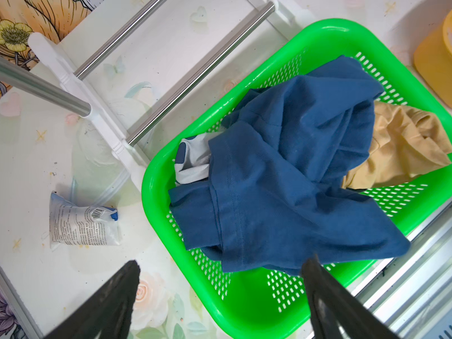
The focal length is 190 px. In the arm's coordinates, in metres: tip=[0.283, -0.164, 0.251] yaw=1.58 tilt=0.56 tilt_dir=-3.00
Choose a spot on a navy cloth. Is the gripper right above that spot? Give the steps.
Navy cloth: pixel (271, 212)
Going straight down, the gripper lands at: (232, 219)
Offset right in the image: about 0.044 m
Offset up in the image: about 0.010 m
Image right, in the arm's axes = (cos(yaw), sin(yaw)) = (cos(1.58), sin(1.58)) = (-0.009, 1.000)
Image up, in the arm's axes = (-sin(yaw), cos(yaw)) = (-1.000, -0.009)
Move = offset right * image right + offset up * image up = 0.044 * (-0.009, 1.000) + 0.010 * (-1.000, -0.009) = (-0.010, 0.044) m
Goal = tip + move = (0.283, -0.164) + (-0.010, 0.044) = (0.273, -0.120) m
Distance to move = sqrt((-0.010)^2 + 0.044^2) = 0.045 m
Lined up (within 0.02 m)? 0.045 >= 0.02, so no
